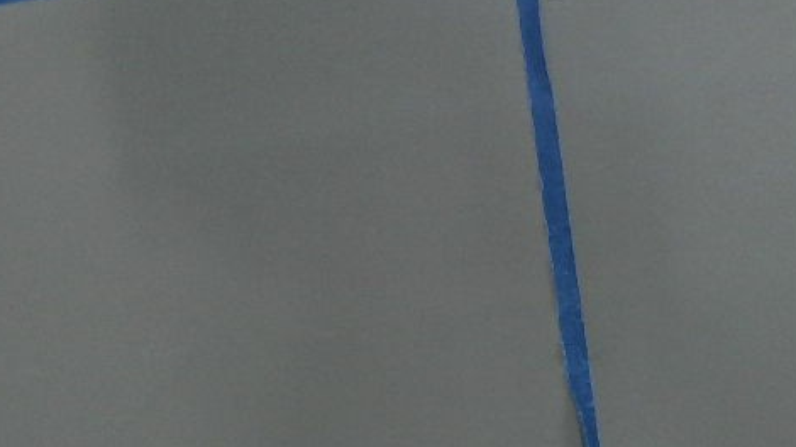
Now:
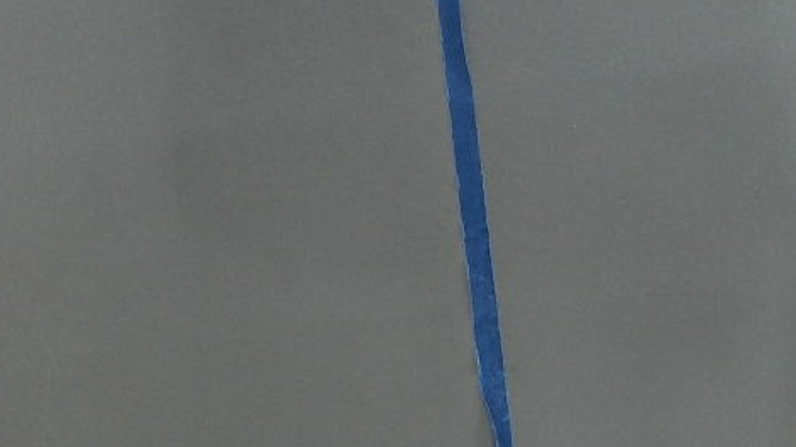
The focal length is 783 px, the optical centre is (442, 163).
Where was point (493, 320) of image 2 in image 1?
[577, 312]
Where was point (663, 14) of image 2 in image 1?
[728, 26]
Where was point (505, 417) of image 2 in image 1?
[590, 403]
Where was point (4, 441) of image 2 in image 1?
[100, 441]
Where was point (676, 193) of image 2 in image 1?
[745, 191]
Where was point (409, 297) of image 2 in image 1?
[496, 292]
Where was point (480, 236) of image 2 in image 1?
[563, 233]
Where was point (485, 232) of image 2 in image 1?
[567, 230]
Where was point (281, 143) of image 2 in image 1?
[372, 149]
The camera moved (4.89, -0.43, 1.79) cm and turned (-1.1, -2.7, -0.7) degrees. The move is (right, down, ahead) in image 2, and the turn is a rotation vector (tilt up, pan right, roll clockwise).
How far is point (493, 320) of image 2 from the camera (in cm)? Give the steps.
In image 1: (577, 312)
Lens distortion: small
With the camera's turn undone = (577, 312) rotated by (1.1, 2.7, 0.7) degrees = (613, 300)
Shift in x = 613 - 493 = 120 px
Pixels from centre = 613 - 442 = 171 px
Depth = (focal length · move right - pixels from centre · move ahead) / shift = (783 · 4.89 - 171 · 1.79) / 120 = (3828.87 - 306.09) / 120 = 3522.78 / 120 = 29.4 cm
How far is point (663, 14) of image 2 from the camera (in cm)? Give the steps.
In image 1: (728, 26)
Lens distortion: small
With the camera's turn undone = (728, 26) rotated by (1.1, 2.7, 0.7) degrees = (773, 12)
Shift in x = 773 - 663 = 110 px
Pixels from centre = 773 - 442 = 331 px
Depth = (focal length · move right - pixels from centre · move ahead) / shift = (783 · 4.89 - 331 · 1.79) / 110 = (3828.87 - 592.49) / 110 = 3236.38 / 110 = 29.4 cm
